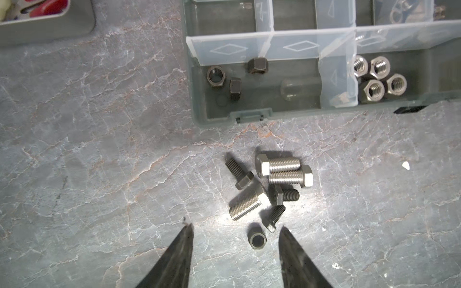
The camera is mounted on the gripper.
### Is the black nut at (257, 239) at a distance of less than 20 centimeters from the tips of the gripper fingers?
Yes

